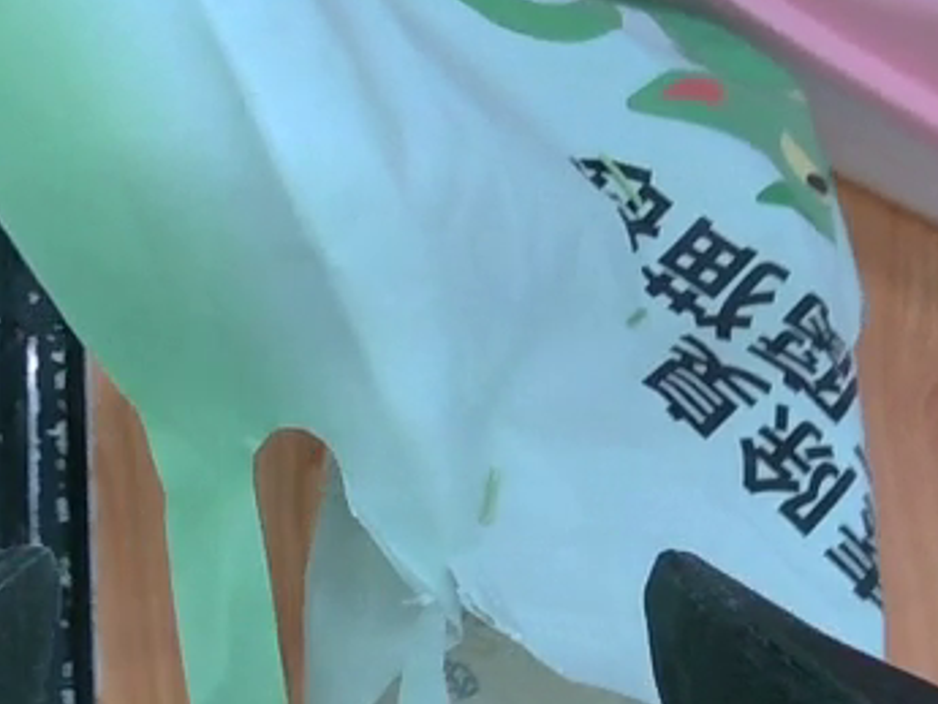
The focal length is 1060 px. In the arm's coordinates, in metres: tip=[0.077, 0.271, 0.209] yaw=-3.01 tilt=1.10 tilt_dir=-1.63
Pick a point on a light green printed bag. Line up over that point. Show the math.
Light green printed bag: at (501, 232)
Where the gripper would land: (262, 598)
Gap right in the picture: about 0.041 m
Gap up in the picture: about 0.070 m
Picture right, in the arm's axes = (cos(yaw), sin(yaw)) = (cos(-3.01), sin(-3.01)) = (-0.991, -0.131)
Picture up, in the arm's axes = (-sin(yaw), cos(yaw)) = (0.131, -0.991)
Move = gap right * picture right + gap up * picture up = 0.041 * (-0.991, -0.131) + 0.070 * (0.131, -0.991) = (-0.031, -0.075) m
New position = tip + move = (0.077, 0.271) + (-0.031, -0.075) = (0.046, 0.196) m
Length of the move = sqrt((-0.031)^2 + (-0.075)^2) = 0.081 m
Lined up already (within 0.02 m)? 0.081 >= 0.02, so no
